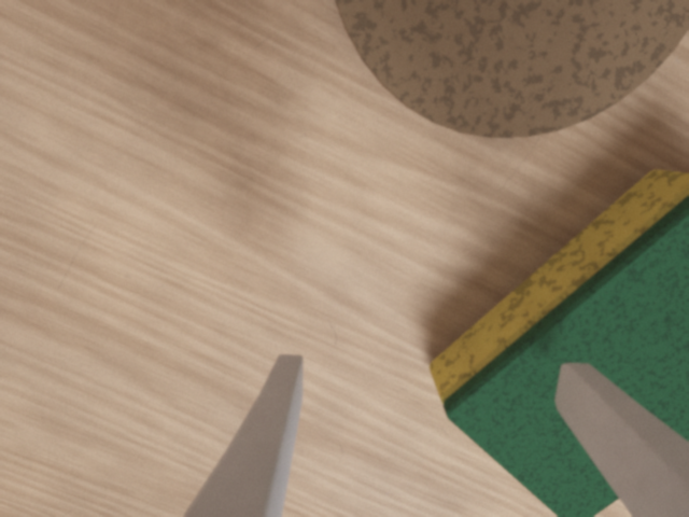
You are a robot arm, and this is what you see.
The end effector points straight at the sponge at (580, 317) after shifting 4.1 cm right and 1.2 cm up.
Compared with the jaws, pixel (74, 73) is off to the left.
In the tool frame, pixel (447, 28) is offset from the fingertips by 0.6 cm right, 8.5 cm up and 3.6 cm forward.
The planar move that aligns the end effector with pixel (71, 44) is 9.8 cm left and 8.2 cm up.
In the wrist camera frame, the gripper points at pixel (74, 73) by going up.
